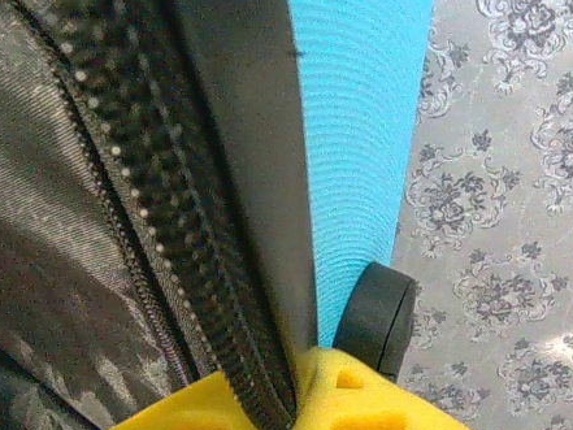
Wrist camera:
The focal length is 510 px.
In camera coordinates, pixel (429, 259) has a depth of 36.8 centimetres.
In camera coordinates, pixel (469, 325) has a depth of 39.0 centimetres.
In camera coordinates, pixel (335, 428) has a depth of 7.1 centimetres.
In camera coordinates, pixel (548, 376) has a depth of 39.4 centimetres.
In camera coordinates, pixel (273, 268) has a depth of 5.7 centimetres.
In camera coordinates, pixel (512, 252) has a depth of 34.6 centimetres.
